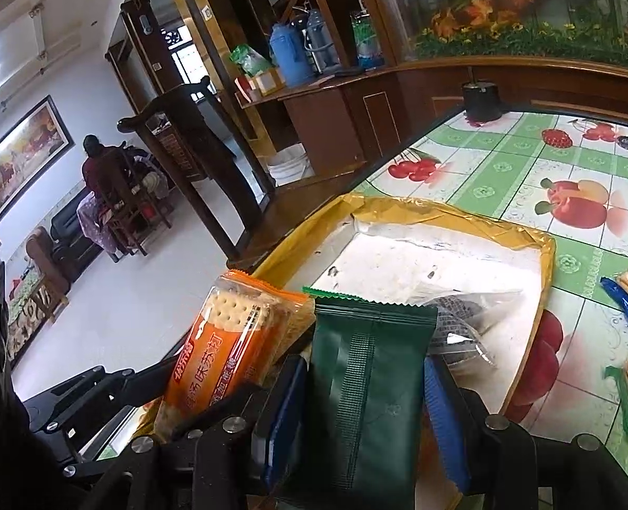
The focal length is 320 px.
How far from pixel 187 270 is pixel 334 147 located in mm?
1307

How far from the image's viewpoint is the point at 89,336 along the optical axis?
2.168 metres

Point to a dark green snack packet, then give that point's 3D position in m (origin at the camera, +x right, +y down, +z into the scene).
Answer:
(366, 405), at (0.018, 0.055, 0.108)

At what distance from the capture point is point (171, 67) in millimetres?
2878

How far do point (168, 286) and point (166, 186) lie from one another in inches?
59.35

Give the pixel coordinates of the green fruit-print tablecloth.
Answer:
(616, 179)

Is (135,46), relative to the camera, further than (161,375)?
Yes

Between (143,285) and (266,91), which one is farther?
(143,285)

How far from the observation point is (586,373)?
0.125 meters

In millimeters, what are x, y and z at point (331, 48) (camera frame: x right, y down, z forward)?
(44, -970, 1293)

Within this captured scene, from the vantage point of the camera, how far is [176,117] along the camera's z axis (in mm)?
808

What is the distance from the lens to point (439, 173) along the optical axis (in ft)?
1.128

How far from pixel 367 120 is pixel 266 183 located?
1.776ft

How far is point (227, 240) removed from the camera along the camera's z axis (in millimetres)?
882

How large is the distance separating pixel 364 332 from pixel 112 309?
277.3cm

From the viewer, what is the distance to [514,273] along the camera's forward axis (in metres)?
0.194

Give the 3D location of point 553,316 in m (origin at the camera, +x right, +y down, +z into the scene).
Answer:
(0.153, 0.038, 0.162)

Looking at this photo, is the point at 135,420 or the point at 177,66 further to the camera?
the point at 177,66

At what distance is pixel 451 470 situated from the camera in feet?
0.211
